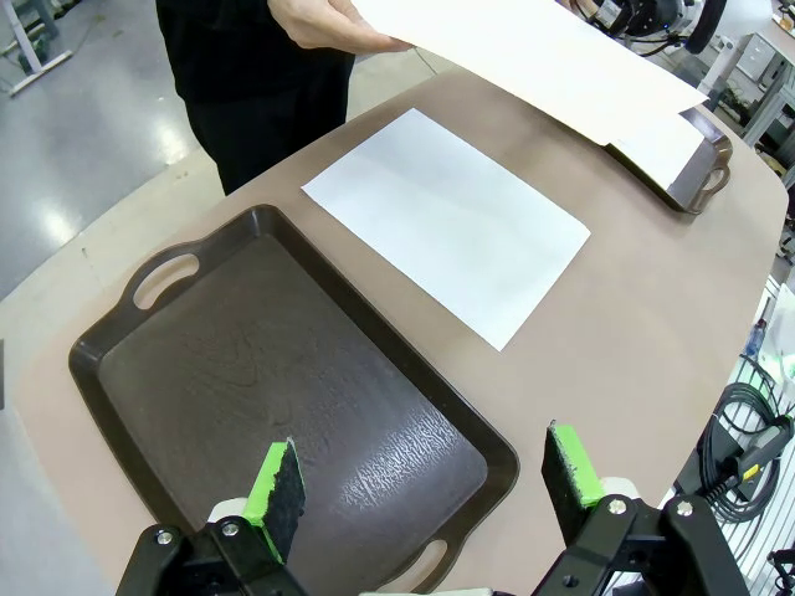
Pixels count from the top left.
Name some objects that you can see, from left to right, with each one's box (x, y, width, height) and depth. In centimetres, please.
dark brown tray: [70, 206, 448, 390], 43.1 cm
dark brown tray: [606, 108, 127, 107], 59.9 cm
black coiled cable: [701, 382, 79, 142], 52.7 cm

